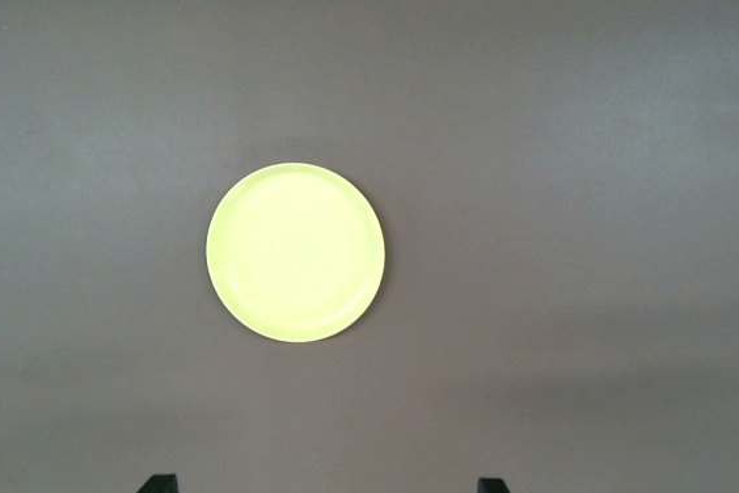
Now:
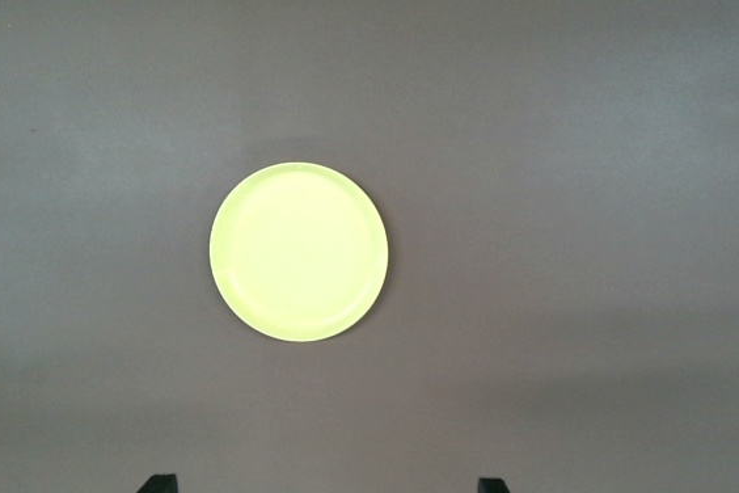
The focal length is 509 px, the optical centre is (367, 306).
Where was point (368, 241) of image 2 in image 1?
[365, 241]
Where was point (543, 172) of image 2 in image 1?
[539, 171]
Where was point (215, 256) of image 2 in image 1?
[212, 257]
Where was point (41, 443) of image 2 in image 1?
[39, 445]
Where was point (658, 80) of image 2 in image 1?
[654, 79]
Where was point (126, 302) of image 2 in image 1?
[123, 303]
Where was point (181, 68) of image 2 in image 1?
[177, 70]
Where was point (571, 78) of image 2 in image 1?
[567, 77]
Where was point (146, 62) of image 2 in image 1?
[141, 63]
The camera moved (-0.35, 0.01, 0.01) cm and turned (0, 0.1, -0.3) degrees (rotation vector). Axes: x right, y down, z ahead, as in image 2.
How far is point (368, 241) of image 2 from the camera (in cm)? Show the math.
In image 1: (365, 241)
Lens distortion: small
Without the rotation = (365, 241) rotated by (0, -0.1, 0.3) degrees = (364, 241)
Parallax in x = 364 − 368 = -4 px, too small to triangulate
Depth by eye ≈ 52.7 cm
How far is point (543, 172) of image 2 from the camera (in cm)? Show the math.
In image 1: (539, 171)
Lens distortion: small
Without the rotation = (539, 171) rotated by (0, -0.1, 0.3) degrees = (539, 172)
Parallax in x = 539 − 543 = -4 px, too small to triangulate
Depth by eye ≈ 51.5 cm
